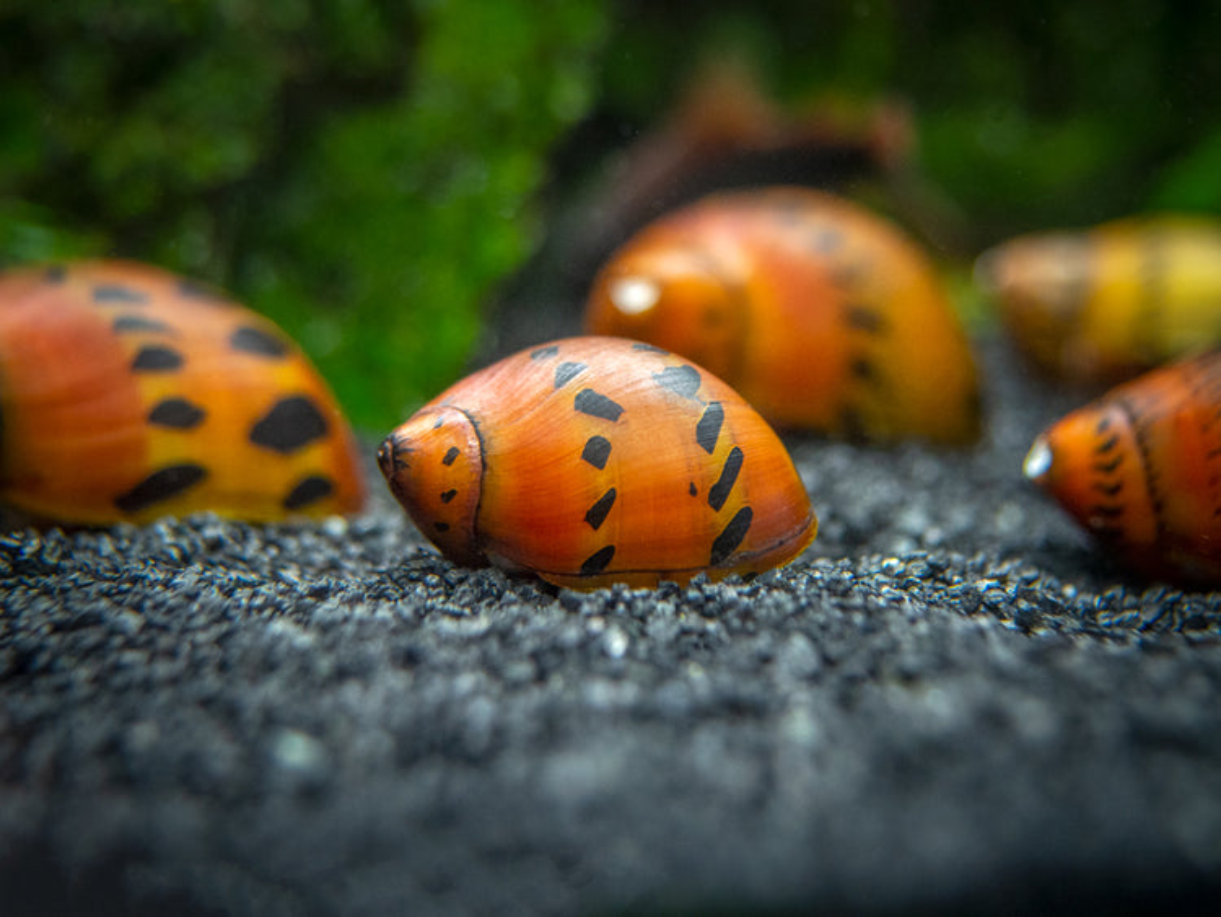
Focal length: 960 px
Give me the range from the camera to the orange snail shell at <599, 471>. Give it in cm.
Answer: Estimated at 4.9 cm.
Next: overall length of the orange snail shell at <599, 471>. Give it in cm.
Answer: 2.2 cm or so.
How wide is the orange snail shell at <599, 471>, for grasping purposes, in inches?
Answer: roughly 0.5 in
